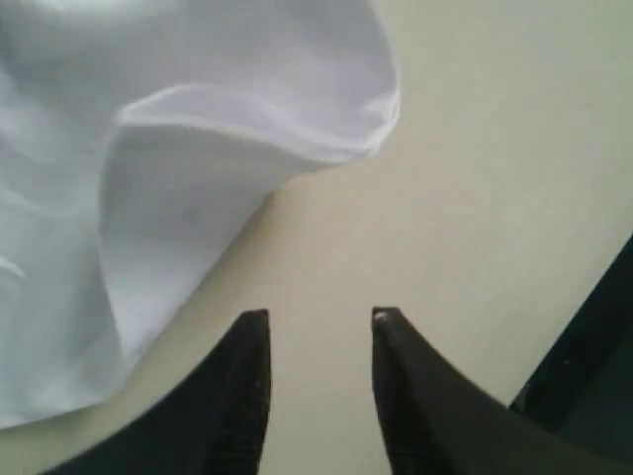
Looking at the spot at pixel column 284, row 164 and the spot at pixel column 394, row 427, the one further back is the spot at pixel column 284, row 164.
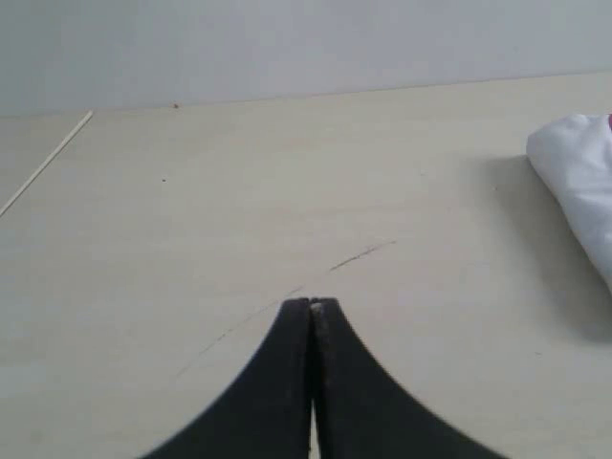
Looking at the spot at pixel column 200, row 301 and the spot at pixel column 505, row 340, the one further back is the spot at pixel column 200, row 301.
